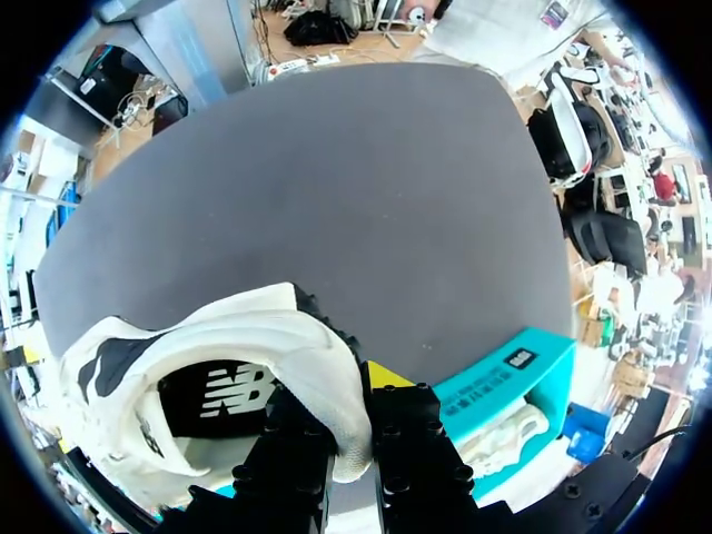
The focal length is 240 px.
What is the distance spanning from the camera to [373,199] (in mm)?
354

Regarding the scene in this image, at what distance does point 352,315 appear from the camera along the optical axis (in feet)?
1.166

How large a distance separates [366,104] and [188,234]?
14.95 inches

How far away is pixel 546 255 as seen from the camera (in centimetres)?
42.4

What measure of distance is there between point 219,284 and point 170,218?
15.1cm

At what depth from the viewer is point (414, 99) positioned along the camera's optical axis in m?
0.360

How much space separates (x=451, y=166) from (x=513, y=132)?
0.262m

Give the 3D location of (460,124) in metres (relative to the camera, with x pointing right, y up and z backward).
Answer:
(0.218, 0.305, -0.377)

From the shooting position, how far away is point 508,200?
0.399 meters

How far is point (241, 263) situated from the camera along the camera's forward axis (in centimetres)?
32.6

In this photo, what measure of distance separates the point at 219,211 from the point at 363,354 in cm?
32.1

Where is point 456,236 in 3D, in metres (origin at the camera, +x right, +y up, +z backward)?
(0.179, 0.063, -0.379)

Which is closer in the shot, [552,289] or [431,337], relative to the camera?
[431,337]

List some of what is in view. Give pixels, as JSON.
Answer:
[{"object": "shoe", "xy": [213, 368]}]

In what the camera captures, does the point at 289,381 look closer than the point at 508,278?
Yes

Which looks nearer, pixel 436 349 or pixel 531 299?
pixel 436 349

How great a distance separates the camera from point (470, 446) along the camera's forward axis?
0.355 meters

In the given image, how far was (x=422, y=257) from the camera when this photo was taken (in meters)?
0.370
